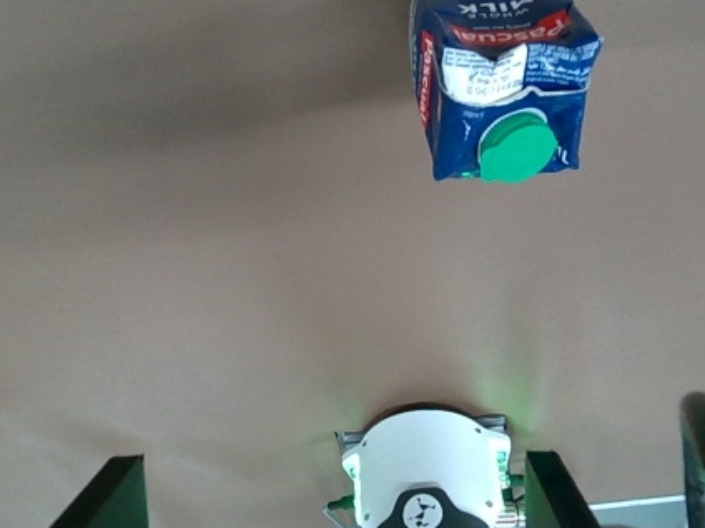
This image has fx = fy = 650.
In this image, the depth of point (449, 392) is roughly 675 millimetres.
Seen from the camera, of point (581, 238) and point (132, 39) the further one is point (581, 238).
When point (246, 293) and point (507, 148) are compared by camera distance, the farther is point (246, 293).
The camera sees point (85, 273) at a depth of 583 millimetres.
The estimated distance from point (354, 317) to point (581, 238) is 216 millimetres.
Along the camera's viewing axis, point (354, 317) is 609 millimetres out.
